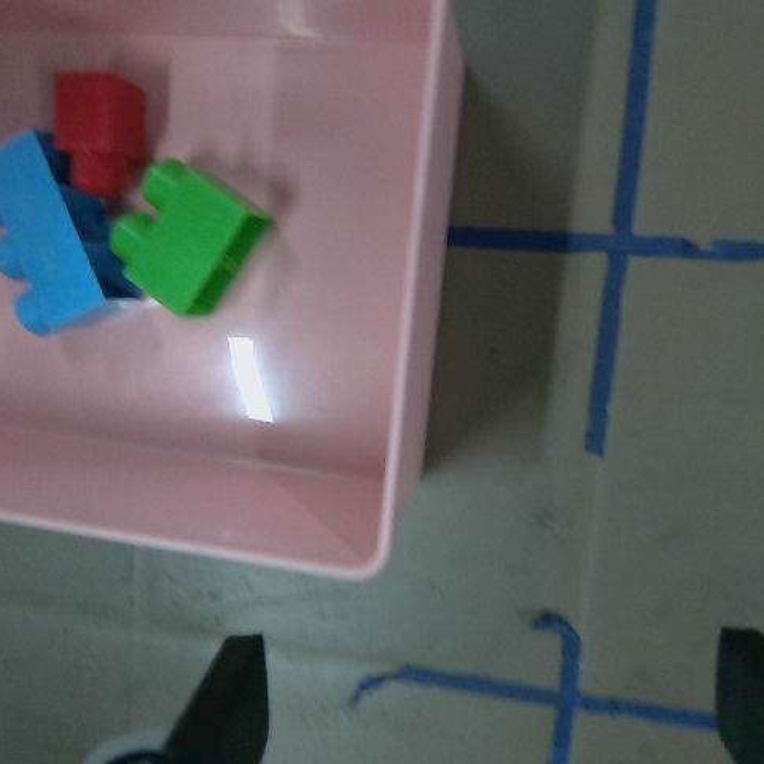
- Compute the x-y correction (gripper frame, no approach) needed to point the gripper at the small red plastic brick. Measure in centimetres. Just the number. Positive means right and down.
= [-17.4, -16.8]
- Estimate how much forward motion is left before the fingertips draw level with the small red plastic brick. Measure in centimetres. Just the number.
= 21.7
